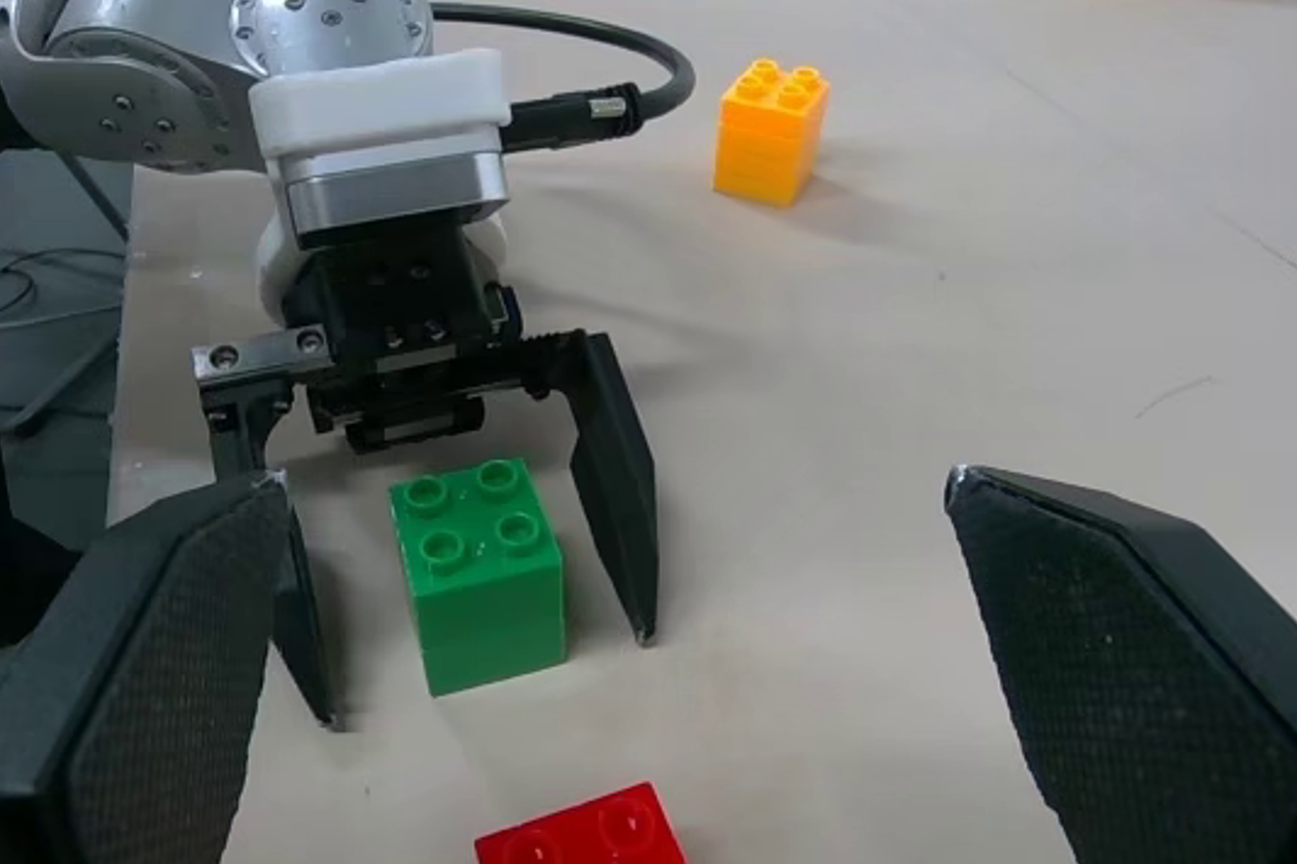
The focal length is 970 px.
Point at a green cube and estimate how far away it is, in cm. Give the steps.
Position in the image: (478, 541)
Edge pixels: (462, 470), (506, 674)
Apparent size = sqrt((506 - 462)^2 + (674 - 470)^2) = 209 px
True size: about 4.5 cm
Depth = focal length * true size / apparent size = 970 * 4.5 / 209 = 20.9 cm
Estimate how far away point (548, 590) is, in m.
0.191
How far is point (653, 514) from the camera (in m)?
0.222
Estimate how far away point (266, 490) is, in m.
0.093
